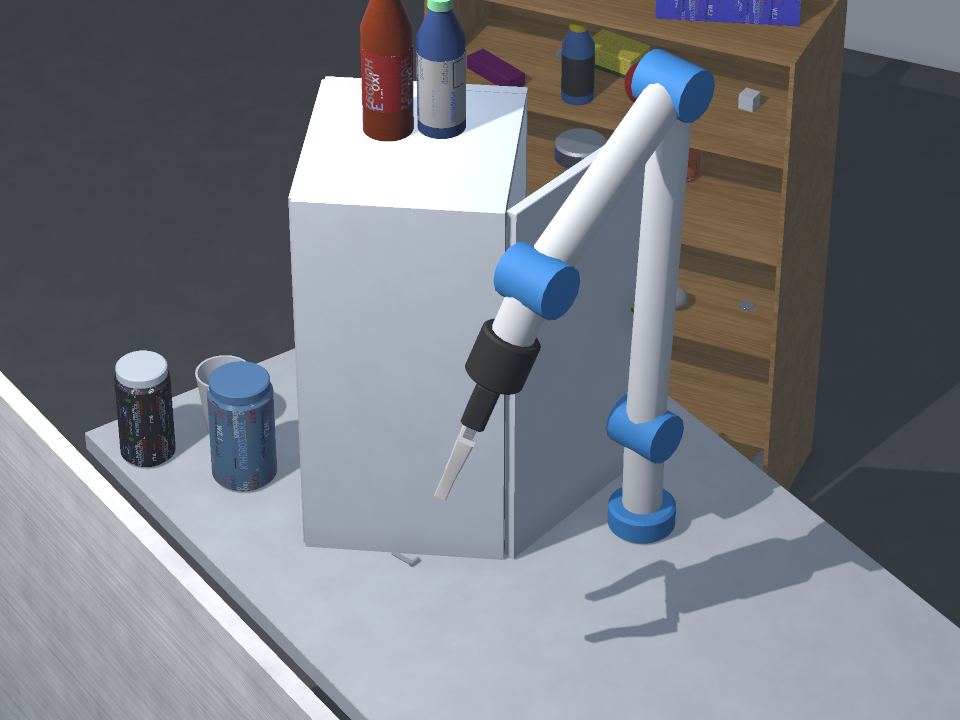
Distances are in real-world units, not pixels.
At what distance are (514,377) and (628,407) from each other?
0.379 metres

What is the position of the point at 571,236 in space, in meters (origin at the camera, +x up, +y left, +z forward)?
(0.134, -0.100, 3.383)

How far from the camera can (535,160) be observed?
5041 millimetres

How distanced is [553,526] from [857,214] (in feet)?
7.178

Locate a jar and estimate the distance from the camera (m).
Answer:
[242,426], 3.850 m

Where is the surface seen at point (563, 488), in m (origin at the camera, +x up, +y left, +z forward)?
(-0.159, -0.103, 3.838)

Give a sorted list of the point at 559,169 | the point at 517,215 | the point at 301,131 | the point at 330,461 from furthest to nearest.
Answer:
the point at 301,131, the point at 559,169, the point at 330,461, the point at 517,215

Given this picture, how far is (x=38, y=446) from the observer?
3.188 metres

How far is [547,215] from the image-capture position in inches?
140.20

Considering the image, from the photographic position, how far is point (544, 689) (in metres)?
3.622

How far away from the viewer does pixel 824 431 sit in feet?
17.565

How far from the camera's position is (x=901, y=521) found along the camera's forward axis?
5.157 m

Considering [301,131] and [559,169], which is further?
[301,131]

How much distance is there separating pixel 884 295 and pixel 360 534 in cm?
209.6

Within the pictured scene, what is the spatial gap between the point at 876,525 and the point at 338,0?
198.6 cm

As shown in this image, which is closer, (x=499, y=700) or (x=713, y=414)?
(x=499, y=700)

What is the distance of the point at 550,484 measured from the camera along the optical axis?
12.495 feet

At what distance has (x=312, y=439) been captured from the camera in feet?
12.238
